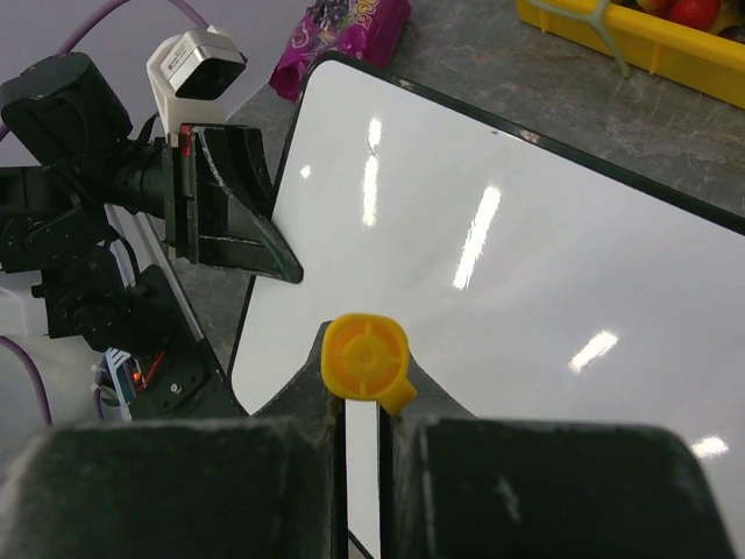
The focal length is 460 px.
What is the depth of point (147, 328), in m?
0.479
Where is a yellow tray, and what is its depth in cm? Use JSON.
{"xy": [702, 61], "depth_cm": 35.5}
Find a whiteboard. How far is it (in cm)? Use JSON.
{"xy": [552, 291], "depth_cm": 21.2}
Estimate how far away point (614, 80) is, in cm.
42.5
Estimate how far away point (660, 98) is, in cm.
40.0
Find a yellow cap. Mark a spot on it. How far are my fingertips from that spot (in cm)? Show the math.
Where the fingertips would meet: pixel (363, 336), depth ≈ 14.9 cm
Yellow cap: pixel (366, 346), depth ≈ 8.2 cm
Forward = object depth − fingertip depth = 8.2 − 14.9 = -6.7 cm
Right of the fingertips ≈ 0.1 cm
Down from the fingertips ≈ -0.6 cm
Total distance = √(forward² + right² + down²) = √((-6.7)² + 0.1² + (-0.6)²) = 6.7 cm
